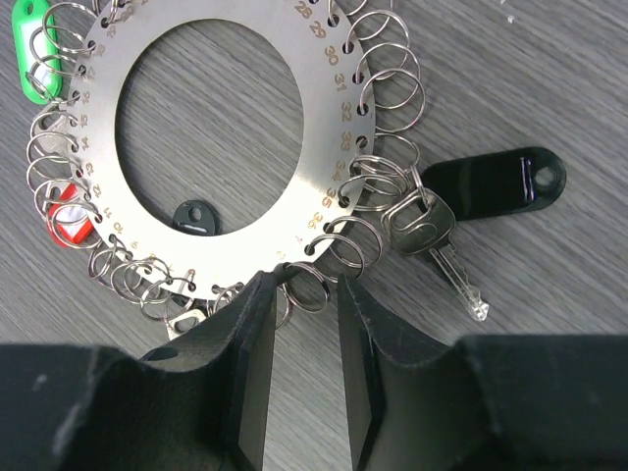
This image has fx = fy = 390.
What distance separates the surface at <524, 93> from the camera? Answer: about 13.2 cm
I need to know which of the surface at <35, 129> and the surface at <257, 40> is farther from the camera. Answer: the surface at <35, 129>
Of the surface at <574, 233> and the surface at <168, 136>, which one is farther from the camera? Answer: the surface at <168, 136>
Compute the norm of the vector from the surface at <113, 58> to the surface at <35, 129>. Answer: about 5.4 cm
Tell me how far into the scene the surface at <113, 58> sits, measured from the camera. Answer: about 17.0 cm
